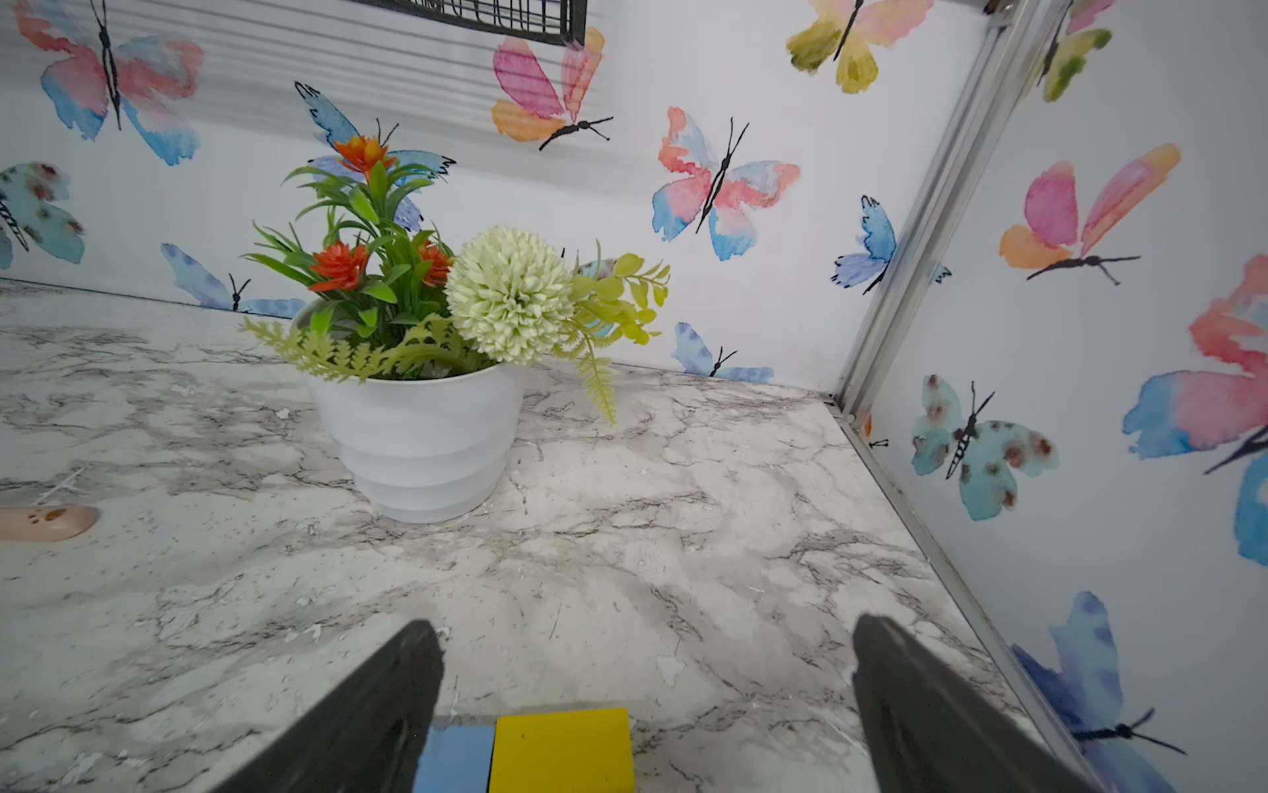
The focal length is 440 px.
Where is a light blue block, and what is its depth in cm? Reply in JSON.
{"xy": [456, 761], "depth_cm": 18.5}
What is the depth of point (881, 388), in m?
0.554
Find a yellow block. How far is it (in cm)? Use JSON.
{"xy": [557, 753], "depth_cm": 19.2}
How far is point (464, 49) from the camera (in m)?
0.388
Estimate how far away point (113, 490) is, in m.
0.273
